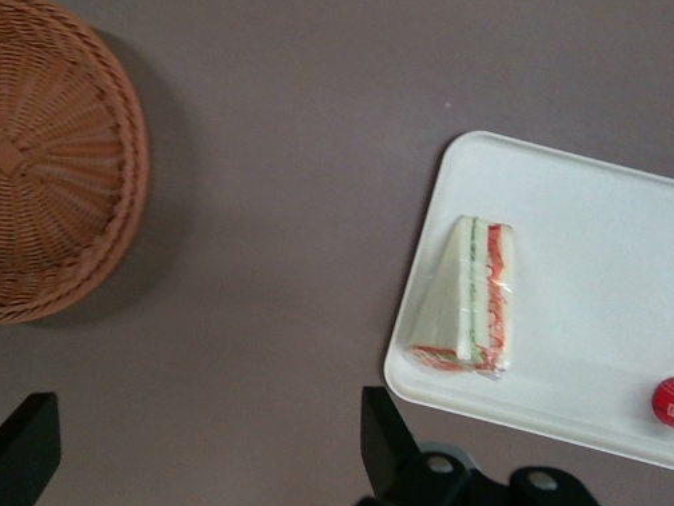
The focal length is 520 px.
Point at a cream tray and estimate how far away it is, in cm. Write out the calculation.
Location: (603, 278)
Endpoints: (542, 435), (612, 165)
Size in the image = sqrt((612 - 542)**2 + (435 - 165)**2) = 279 px
Actual size ~ 26.8 cm
Depth = focal length * actual size / size in the image = 520 * 26.8 / 279 = 49.9 cm
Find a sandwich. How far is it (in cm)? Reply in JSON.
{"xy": [467, 313], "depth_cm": 41.3}
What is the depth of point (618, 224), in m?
0.481
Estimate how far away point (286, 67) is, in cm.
48.3
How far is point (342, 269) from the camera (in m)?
0.499
